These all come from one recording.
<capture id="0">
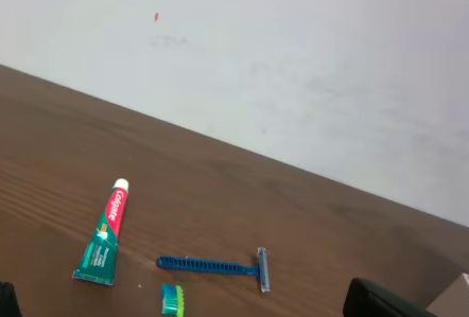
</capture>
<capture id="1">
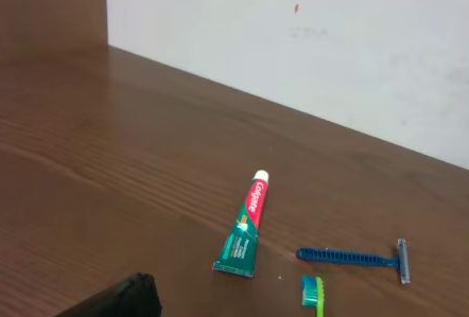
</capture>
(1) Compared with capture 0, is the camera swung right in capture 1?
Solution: no
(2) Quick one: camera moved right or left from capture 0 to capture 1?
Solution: left
